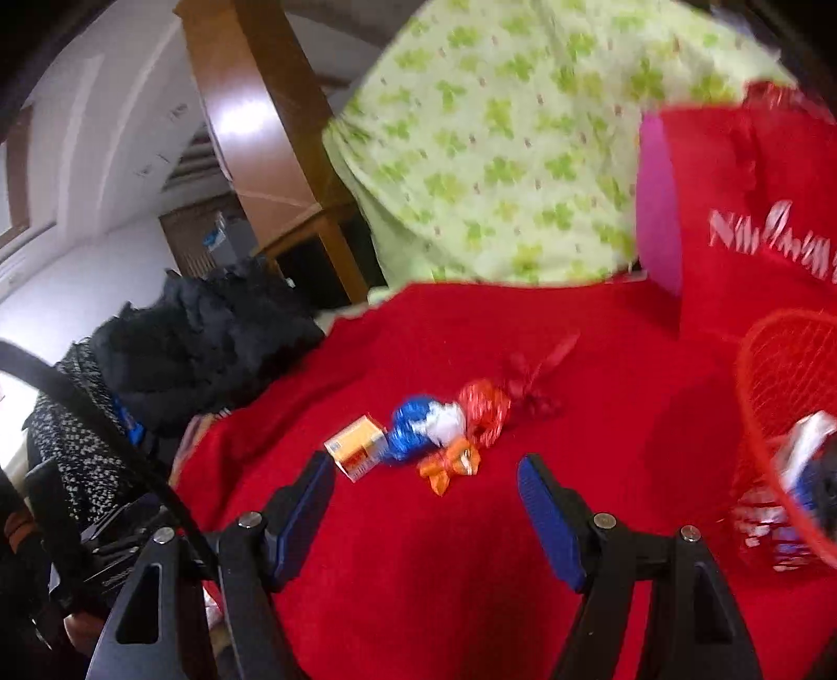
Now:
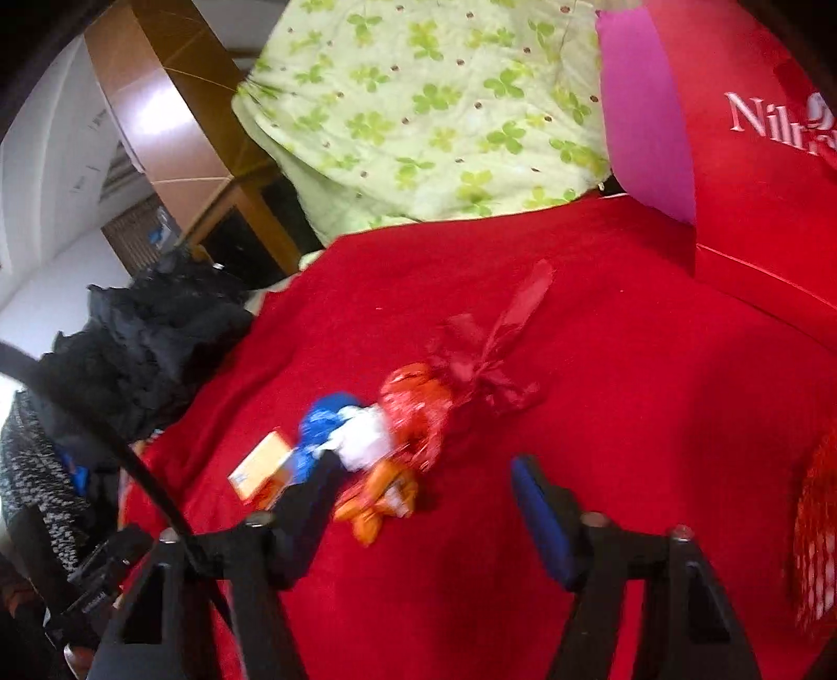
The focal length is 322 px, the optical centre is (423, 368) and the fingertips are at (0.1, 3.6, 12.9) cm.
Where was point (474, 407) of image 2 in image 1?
[522, 411]
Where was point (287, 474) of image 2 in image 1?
[375, 448]
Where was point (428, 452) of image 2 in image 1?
[491, 434]
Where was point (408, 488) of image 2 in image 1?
[473, 458]
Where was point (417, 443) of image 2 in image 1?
[483, 429]
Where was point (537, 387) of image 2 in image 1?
[561, 404]
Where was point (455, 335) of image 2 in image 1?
[511, 366]
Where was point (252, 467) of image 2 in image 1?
[345, 439]
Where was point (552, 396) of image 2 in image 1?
[571, 411]
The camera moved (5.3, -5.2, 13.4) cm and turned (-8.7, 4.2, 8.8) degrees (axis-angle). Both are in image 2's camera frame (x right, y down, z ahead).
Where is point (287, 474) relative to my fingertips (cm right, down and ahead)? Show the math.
In image 1: (375, 448)
Lens distortion: too large to triangulate
Estimated depth ≈ 29.5 cm
Right of the camera ≈ -13.9 cm
Down from the camera ≈ 10.8 cm
Offset = (right, down, depth) − fingertips = (-13.9, 10.8, 29.5) − (0.1, 3.6, 12.9) = (-14.0, 7.2, 16.6) cm
Between the fingers? no
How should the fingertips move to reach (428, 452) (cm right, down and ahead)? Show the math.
In image 1: (491, 434)
Lens distortion: small
Without the rotation = (491, 434) rotated by (8.7, -4.2, -8.8) degrees = (471, 375)
Parallax in y = 375 − 452 = -77 px
Pixels from centre = 375 − 368 = 7 px
Depth = (focal length × move down − pixels from centre × move ahead) / parallax = (322 × (-5.2) − 7 × 13.4) / (-77) = (-1674.4 − 93.8) / (-77) = -1768.2 / (-77) = 23.0 cm
Right of the camera = (x − centre x) × depth / focal length = (428 − 423) × 23.0 / 322 = 0.4 cm
Down from the camera = (y − centre y) × depth / focal length = (452 − 368) × 23.0 / 322 = 6.0 cm
Offset = (right, down, depth) − fingertips = (0.4, 6.0, 23.0) − (0.1, 3.6, 12.9) = (0.3, 2.4, 10.1) cm
Between the fingers? no
